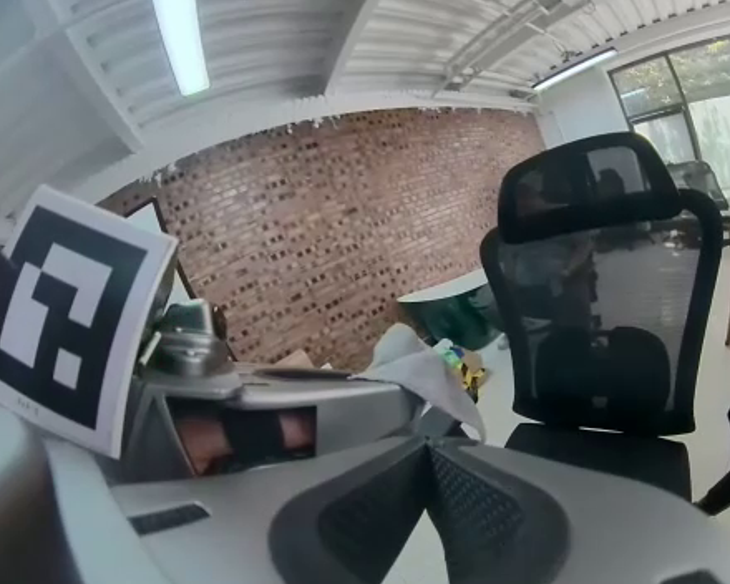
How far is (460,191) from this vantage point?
2.478 meters

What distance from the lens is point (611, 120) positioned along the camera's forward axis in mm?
1917

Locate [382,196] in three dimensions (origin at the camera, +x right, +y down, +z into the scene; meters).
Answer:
(0.132, -0.843, 2.169)

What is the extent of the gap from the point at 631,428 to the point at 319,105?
9.014 feet

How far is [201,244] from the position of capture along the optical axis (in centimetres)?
173.0

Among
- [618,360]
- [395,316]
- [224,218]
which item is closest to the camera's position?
[618,360]

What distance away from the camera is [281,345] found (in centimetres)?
190.2

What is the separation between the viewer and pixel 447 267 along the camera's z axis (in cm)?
240.7

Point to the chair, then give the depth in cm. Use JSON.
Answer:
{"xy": [618, 306], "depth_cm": 31.7}

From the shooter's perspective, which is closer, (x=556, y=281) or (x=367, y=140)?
(x=556, y=281)

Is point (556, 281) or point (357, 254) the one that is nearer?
point (556, 281)

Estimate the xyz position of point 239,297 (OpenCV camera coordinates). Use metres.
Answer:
(-0.913, 0.033, 1.817)

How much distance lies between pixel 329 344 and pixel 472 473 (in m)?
2.010

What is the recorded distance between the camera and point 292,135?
1.919 metres

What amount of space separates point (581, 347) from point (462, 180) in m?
2.563

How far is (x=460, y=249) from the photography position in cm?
247.6

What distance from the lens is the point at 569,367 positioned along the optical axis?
41.8 cm

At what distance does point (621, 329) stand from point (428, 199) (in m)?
2.247
